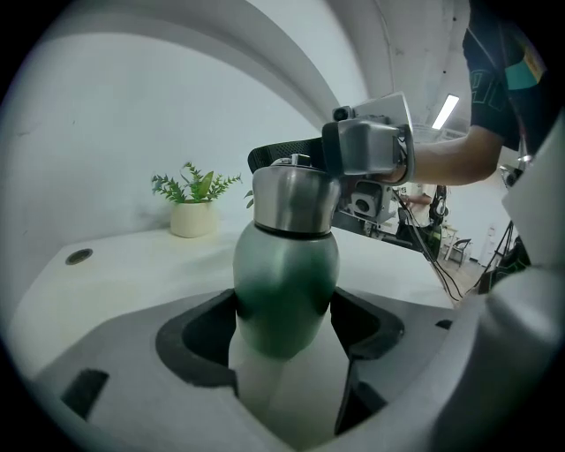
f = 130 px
range to the point at (301, 131) (m)	0.664
range to the point at (234, 227) (m)	0.374
range to the point at (330, 299) (m)	0.096
range to the point at (323, 341) (m)	0.097
